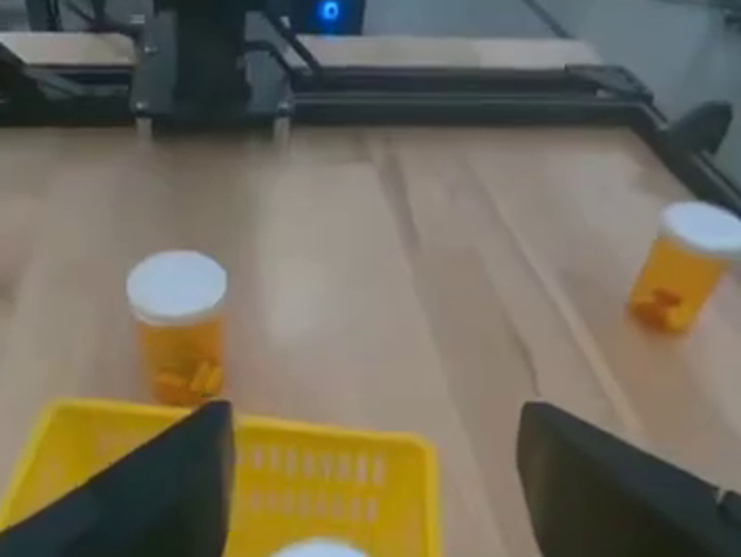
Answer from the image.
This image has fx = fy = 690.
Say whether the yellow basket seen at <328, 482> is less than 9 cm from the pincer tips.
No.
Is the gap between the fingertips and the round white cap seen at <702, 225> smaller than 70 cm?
Yes.
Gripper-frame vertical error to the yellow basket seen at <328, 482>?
Down 9.7 cm.
